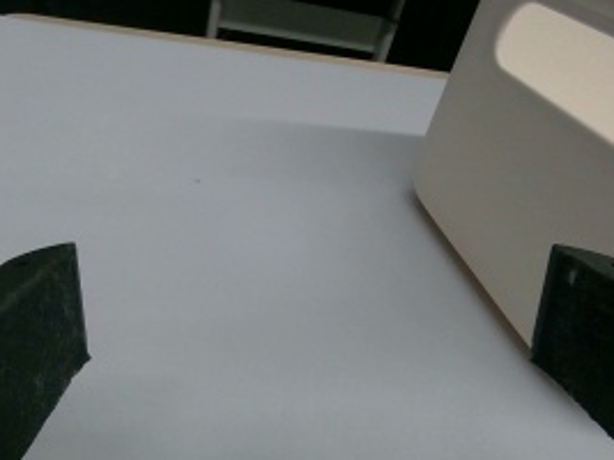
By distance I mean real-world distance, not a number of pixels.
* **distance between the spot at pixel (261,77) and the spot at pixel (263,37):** 183 cm
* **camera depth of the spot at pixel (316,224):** 25 cm
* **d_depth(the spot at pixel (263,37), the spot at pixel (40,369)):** 201 cm
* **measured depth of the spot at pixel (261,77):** 39 cm
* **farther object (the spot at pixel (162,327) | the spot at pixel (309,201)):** the spot at pixel (309,201)
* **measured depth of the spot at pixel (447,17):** 240 cm
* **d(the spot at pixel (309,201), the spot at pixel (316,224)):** 2 cm
